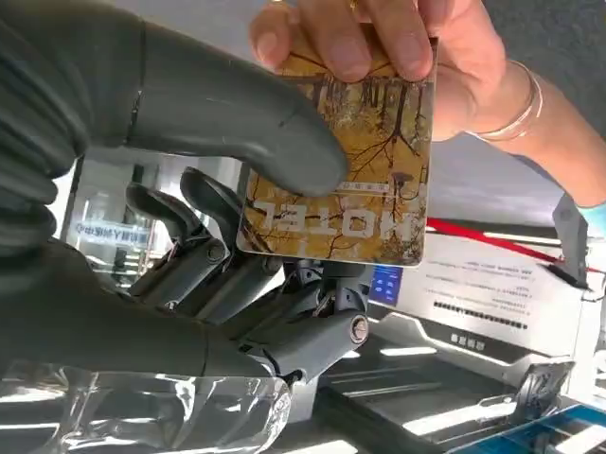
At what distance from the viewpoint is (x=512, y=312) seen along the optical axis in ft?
18.241

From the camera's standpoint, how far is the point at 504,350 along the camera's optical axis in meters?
5.573

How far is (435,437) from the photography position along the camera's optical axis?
133.23 inches

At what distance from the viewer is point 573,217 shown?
8.585 ft

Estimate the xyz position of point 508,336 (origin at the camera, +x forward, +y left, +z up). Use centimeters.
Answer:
(556.2, -292.3, -155.4)

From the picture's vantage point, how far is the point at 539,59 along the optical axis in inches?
69.02

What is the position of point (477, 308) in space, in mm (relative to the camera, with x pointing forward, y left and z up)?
(5868, -2594, -1217)

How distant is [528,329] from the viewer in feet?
17.736

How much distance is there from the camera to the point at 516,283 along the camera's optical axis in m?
5.566

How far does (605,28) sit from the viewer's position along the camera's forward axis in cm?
149.1

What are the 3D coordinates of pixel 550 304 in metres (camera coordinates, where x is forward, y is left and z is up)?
(5.261, -3.353, -1.047)

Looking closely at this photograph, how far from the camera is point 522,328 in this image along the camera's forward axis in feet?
17.899
